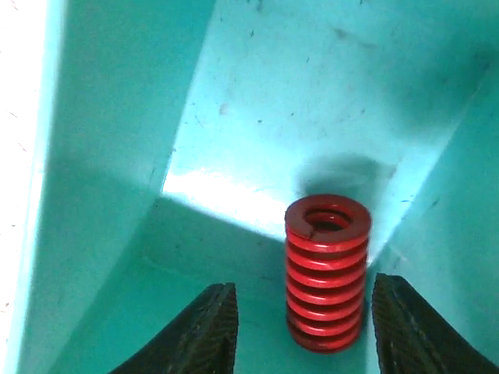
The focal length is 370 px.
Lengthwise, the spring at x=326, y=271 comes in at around 6.0 cm.
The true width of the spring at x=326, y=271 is 2.8 cm.
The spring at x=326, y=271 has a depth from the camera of 12.1 cm.
